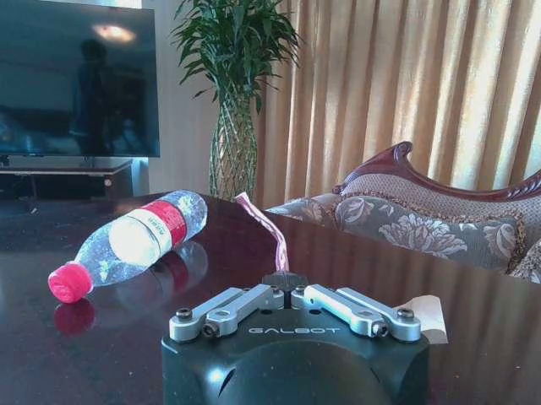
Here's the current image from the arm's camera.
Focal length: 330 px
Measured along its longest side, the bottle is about 0.201 m.
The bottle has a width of 0.061 m.
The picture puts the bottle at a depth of 0.329 m.
